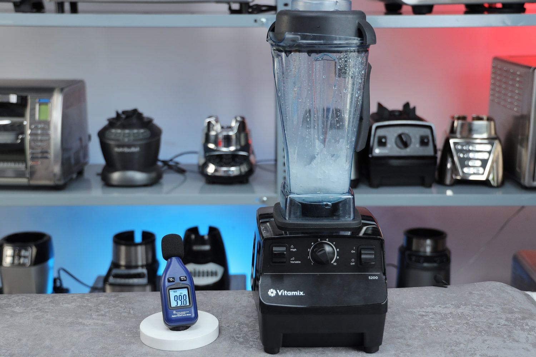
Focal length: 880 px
how long is the blender lid located at x=322, y=28 actually, not in the image
(in cm) Round it.
15
how long is the white round stand actually, not in the image
(in cm) Round it.
12
How far is the blender lid located at x=322, y=28 away from the white round stand located at x=179, y=337, in cm? Round it.
49
